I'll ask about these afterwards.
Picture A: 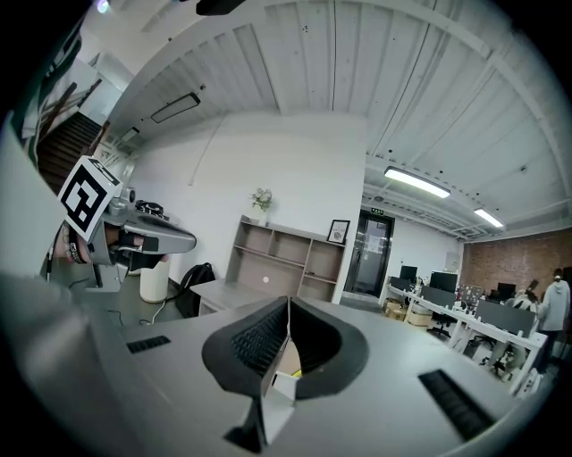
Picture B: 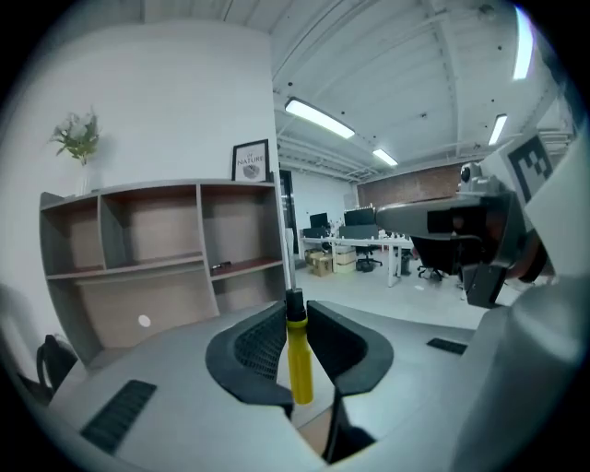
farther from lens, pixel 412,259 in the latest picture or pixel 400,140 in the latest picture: Pixel 412,259 in the latest picture.
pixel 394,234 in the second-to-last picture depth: 11.0 feet.
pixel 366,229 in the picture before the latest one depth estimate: 11.7 feet.
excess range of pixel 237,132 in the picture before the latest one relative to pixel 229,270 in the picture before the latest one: 1.3 feet.
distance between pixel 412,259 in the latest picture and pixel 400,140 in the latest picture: 9.8 feet.
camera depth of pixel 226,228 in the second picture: 1.7 feet.
